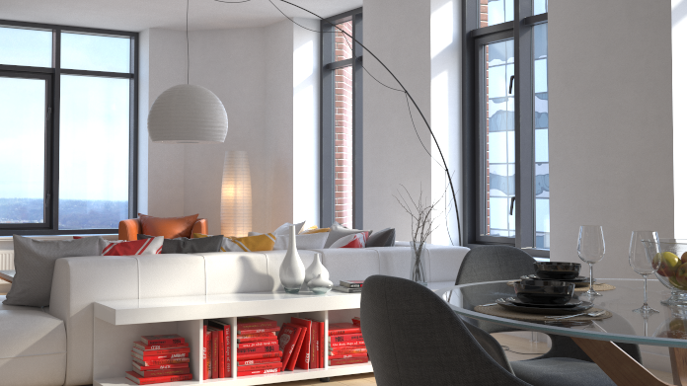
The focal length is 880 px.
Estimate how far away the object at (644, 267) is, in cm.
240.6
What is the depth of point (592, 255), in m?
2.752
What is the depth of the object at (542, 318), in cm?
240.3
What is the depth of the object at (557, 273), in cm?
308.1
